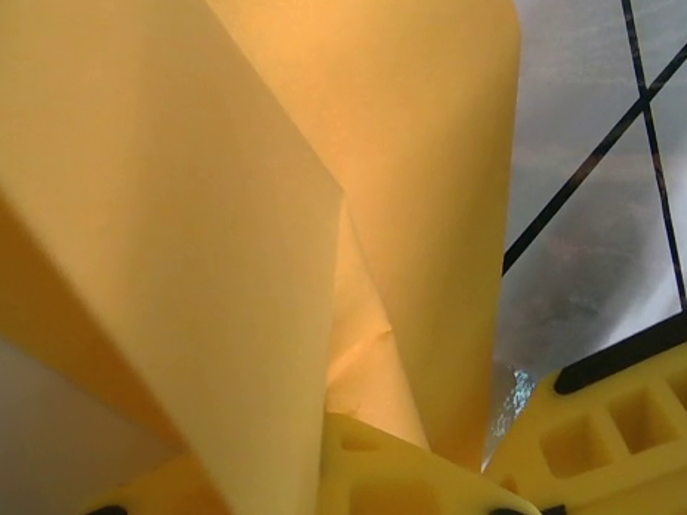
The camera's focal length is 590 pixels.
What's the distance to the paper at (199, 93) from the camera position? 7.0 centimetres
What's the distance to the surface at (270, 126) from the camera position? 8.2 centimetres
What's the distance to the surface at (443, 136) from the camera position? 10.8 centimetres
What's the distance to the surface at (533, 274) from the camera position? 13.5 centimetres
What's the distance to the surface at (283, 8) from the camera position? 8.3 centimetres
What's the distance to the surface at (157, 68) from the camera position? 6.6 centimetres
